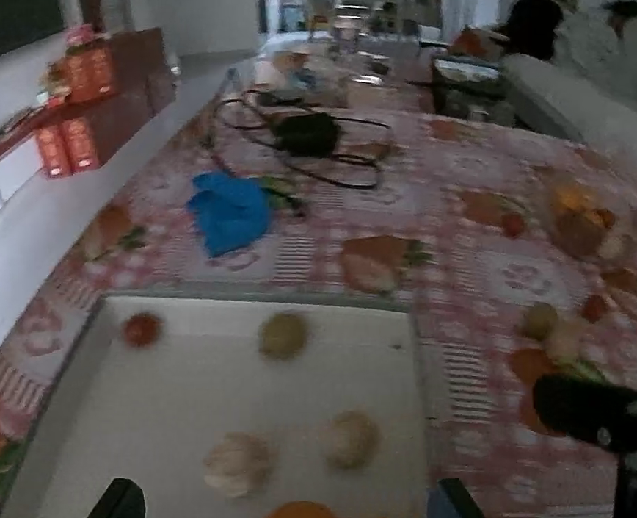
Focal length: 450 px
### Locate the tablecloth and estimate the distance from the camera (centimeters). It may not be in the frame, in which case answer null.
(480, 278), 36 centimeters

### What distance separates the spot at pixel (604, 362) from the camera? In centimeters, please.
approx. 29 centimeters

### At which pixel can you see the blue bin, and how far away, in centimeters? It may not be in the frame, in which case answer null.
null

### How far is it from the spot at pixel (0, 239) over to the spot at pixel (4, 257)? In centimeters, please.
approx. 16 centimeters

